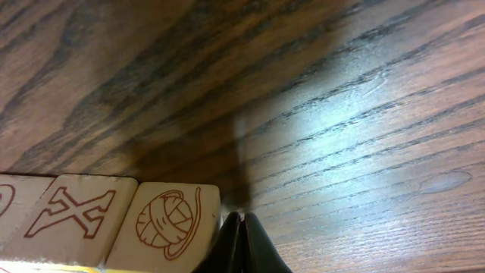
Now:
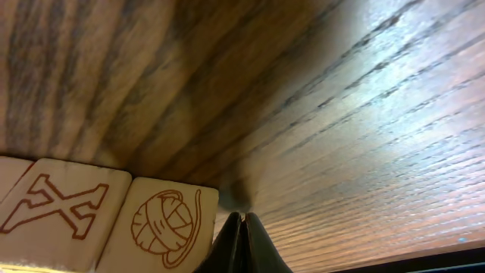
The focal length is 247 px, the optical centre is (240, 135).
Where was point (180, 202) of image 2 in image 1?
moved
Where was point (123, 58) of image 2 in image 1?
[97, 169]
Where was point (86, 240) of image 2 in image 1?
moved
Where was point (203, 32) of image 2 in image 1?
[149, 170]
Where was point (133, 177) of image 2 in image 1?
on the gripper
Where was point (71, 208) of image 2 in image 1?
moved
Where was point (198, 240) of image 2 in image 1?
moved
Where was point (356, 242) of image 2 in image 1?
out of view
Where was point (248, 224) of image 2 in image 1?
on the gripper
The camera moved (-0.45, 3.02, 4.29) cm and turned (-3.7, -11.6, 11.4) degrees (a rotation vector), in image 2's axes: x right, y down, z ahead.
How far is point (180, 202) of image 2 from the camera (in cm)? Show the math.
In image 1: it moved, so can't triangulate
Estimated depth ~ 8.0 cm
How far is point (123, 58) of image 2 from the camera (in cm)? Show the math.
In image 1: (97, 169)
Lens distortion: small
With the camera's turn undone = (97, 169) rotated by (3.7, 11.6, -11.4) degrees = (165, 171)
Disparity in y = 171 - 58 = 113 px
Pixels from centre = 171 - 135 = 36 px
Depth = (focal length * move down - pixels from centre * move ahead) / disparity = (247 * 3.02 - 36 * 4.29) / 113 = (745.94 - 154.44) / 113 = 591.5 / 113 = 5.2 cm
